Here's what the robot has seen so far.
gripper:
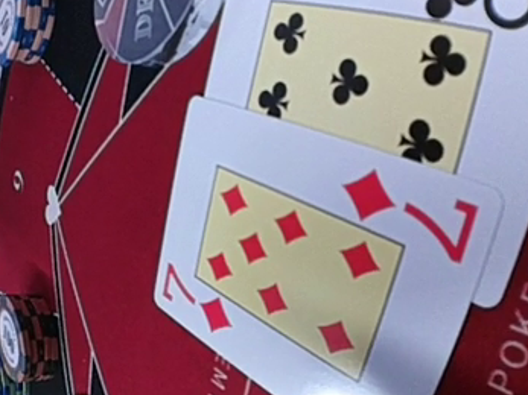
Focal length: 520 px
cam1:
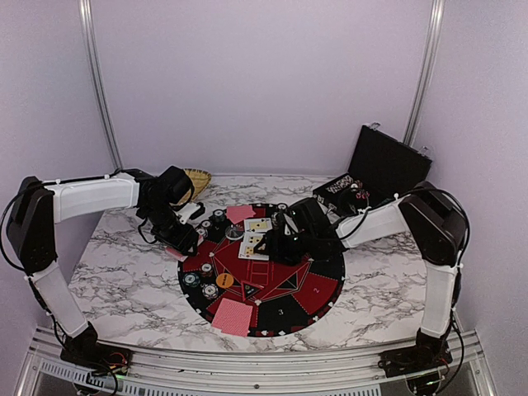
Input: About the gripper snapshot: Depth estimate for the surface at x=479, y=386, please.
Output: approximately 8.7 cm
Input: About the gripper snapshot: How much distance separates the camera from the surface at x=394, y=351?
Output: approximately 9.9 cm
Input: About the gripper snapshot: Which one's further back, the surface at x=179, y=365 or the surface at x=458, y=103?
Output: the surface at x=179, y=365
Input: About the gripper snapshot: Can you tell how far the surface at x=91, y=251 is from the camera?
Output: approximately 18.2 cm
